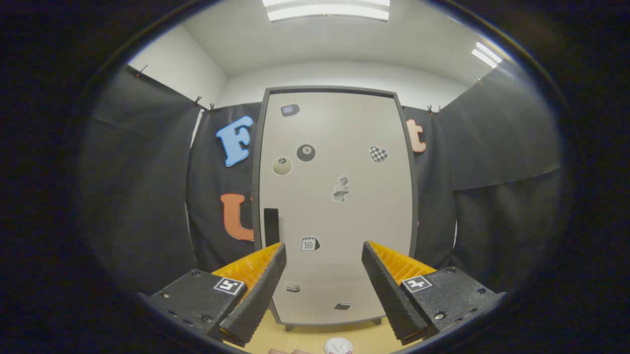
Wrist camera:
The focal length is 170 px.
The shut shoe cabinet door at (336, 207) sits 0.363 m from the camera.
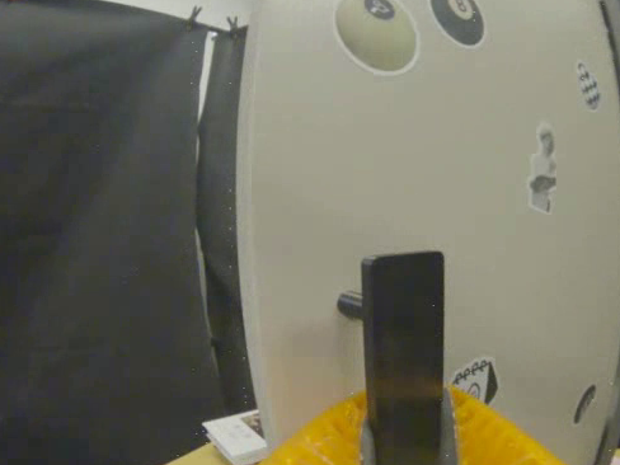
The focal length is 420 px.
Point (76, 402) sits 1.026 m from the camera.
